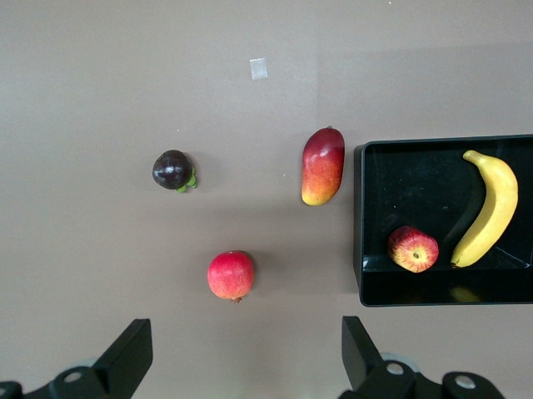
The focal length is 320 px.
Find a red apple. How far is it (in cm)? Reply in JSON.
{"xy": [413, 249], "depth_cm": 49.2}
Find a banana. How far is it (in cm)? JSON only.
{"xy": [495, 216], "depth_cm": 49.6}
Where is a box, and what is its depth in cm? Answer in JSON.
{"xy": [417, 183], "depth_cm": 52.8}
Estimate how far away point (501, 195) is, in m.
0.49
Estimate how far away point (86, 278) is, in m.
0.59
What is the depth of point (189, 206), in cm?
55.5
